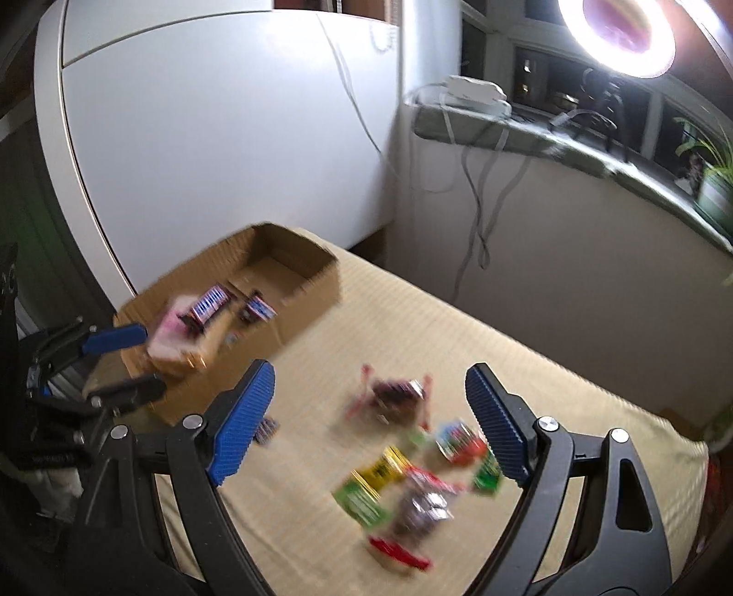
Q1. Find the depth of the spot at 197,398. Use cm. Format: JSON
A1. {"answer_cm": 21.2}

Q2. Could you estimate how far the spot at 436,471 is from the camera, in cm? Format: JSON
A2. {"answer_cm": 20.7}

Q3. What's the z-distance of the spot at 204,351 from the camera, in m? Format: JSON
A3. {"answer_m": 0.251}

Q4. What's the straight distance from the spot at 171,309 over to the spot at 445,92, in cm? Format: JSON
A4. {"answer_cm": 67.1}

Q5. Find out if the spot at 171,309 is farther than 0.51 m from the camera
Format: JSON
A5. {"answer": false}

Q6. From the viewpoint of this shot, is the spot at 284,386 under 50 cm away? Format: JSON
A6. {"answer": true}

